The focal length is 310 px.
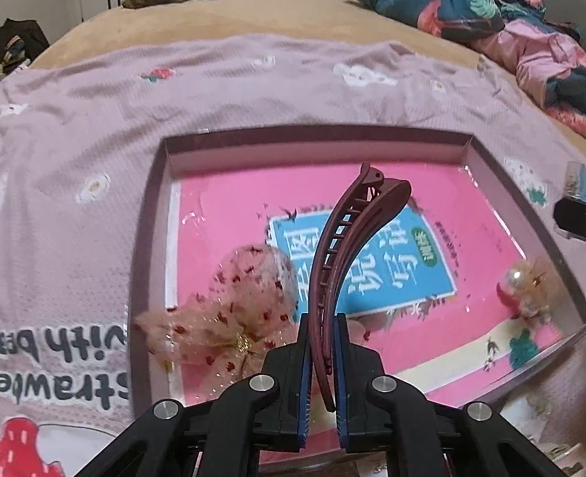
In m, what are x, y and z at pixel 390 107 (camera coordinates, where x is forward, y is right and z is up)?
(0.330, 0.113, 0.158)

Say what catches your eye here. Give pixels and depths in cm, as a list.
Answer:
- maroon hair clip (350, 252): 11.1 cm
- shallow box (150, 212): 18.6 cm

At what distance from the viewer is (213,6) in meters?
0.752

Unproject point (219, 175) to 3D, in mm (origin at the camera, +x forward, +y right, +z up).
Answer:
(249, -62, 52)

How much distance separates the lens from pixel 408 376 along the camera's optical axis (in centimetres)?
15.9

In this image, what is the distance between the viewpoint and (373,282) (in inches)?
7.73

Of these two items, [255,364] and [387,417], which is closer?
[387,417]

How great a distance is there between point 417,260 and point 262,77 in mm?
287

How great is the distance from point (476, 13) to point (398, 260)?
3.249 ft

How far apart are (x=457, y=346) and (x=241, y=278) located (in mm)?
144

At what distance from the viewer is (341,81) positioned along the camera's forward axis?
0.359 metres

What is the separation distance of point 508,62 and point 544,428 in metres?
1.007

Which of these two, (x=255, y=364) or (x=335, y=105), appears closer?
(x=255, y=364)

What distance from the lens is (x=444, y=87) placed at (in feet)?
1.373

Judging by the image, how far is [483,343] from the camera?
0.566 ft

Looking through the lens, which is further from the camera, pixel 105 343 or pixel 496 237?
pixel 496 237

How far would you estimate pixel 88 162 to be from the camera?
0.237 m

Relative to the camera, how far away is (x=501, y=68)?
0.705 metres
